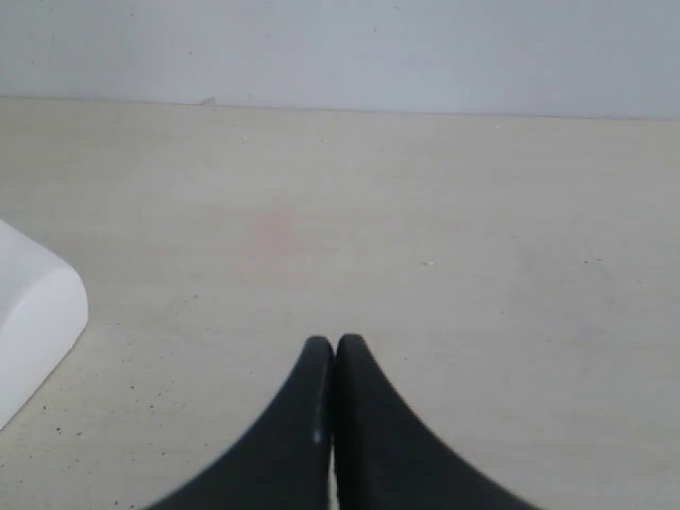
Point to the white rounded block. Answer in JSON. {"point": [32, 319]}
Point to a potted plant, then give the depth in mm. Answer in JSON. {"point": null, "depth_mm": null}
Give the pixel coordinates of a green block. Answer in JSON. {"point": null}
